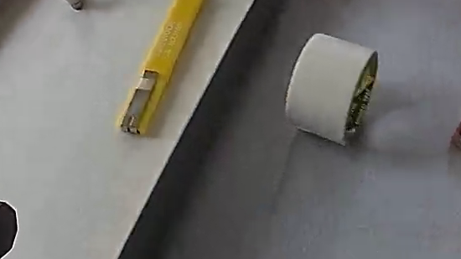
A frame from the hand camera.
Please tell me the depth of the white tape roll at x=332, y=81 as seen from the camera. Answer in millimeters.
~225 mm
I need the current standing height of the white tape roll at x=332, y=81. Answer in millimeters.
~47 mm
